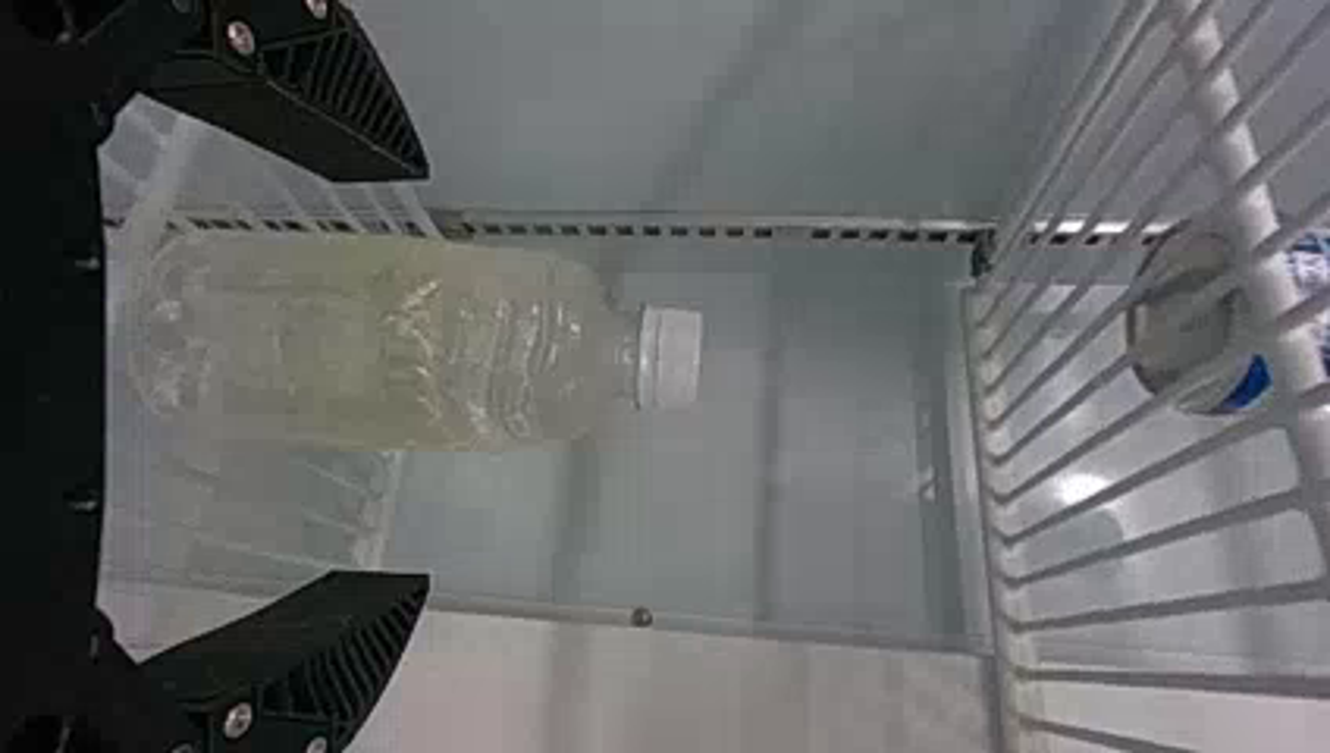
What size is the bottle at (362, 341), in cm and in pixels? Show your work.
True size: about 15.1 cm
Edge pixels: (137, 336), (698, 349)
Apparent size = sqrt((698 - 137)^2 + (349 - 336)^2) = 561 px
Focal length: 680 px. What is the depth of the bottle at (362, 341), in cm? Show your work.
Depth = focal length * true size / apparent size = 680 * 15.1 / 561 = 18.3 cm
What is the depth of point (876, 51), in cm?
24.1
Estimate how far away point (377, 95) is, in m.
0.15
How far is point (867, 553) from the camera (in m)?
0.32
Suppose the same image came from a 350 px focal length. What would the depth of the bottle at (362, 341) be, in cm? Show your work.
Depth = focal length * true size / apparent size = 350 * 15.1 / 561 = 9.4 cm
